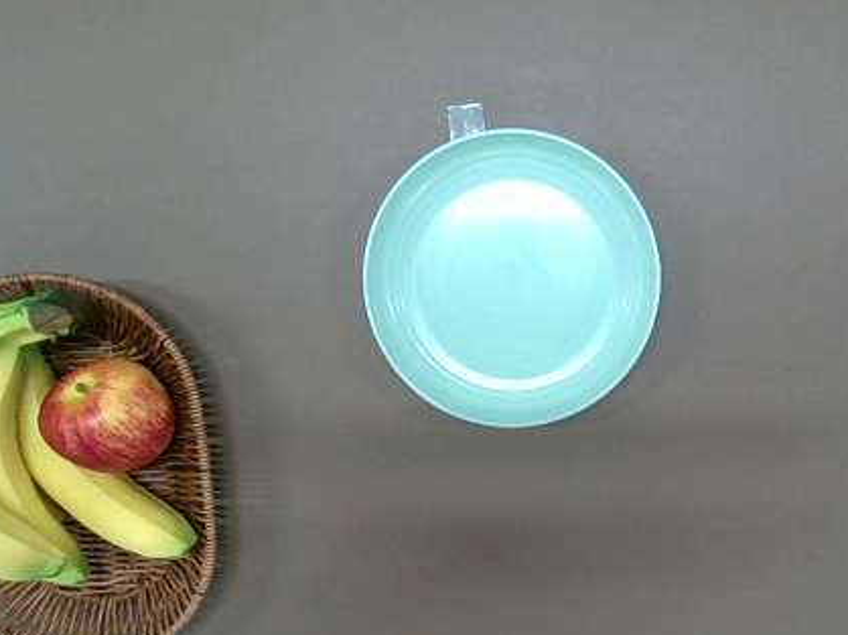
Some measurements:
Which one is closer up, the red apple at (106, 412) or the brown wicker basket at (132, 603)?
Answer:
It's the red apple.
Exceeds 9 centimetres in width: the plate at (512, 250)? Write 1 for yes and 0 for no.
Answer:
1
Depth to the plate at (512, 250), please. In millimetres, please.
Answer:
The plate at (512, 250) sits about 539 millimetres away.
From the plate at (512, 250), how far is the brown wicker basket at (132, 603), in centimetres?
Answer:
Around 37.7 centimetres.
